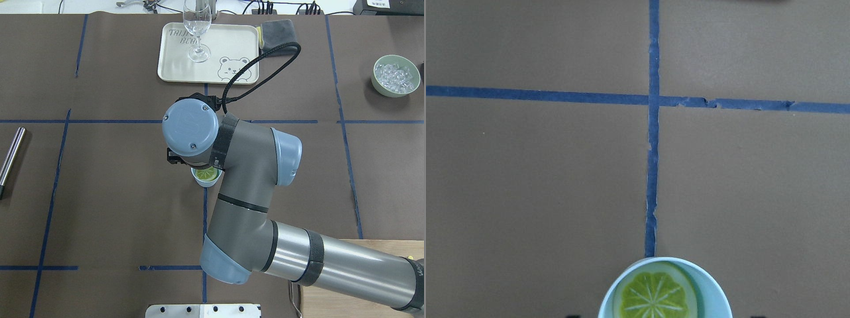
What's the z-distance of the lemon at x=654, y=295 from the camera? Use a full sentence.
Answer: From the lens, the lemon at x=654, y=295 is about 238 millimetres away.
Is the point at x=505, y=149 set back farther from the camera than the cup at x=717, y=304? True or false?
Answer: true
Tell me the distance between the camera and the point at x=750, y=252. Use a full sentence.
Answer: Looking through the camera, the point at x=750, y=252 is about 262 millimetres away.
What distance is the point at x=574, y=183 from the camera at? Use a full sentence.
Answer: The camera is separated from the point at x=574, y=183 by 266 millimetres.
Distance of the point at x=435, y=170 from camera < 500 millimetres? True or false?
Answer: true
How far into the scene is the point at x=526, y=172, counting from the camera? Use a full sentence.
Answer: Measured from the camera, the point at x=526, y=172 is 266 millimetres away.
distance from camera to the point at x=805, y=148? Use a full sentence.
Answer: The point at x=805, y=148 appears at a camera distance of 282 millimetres.
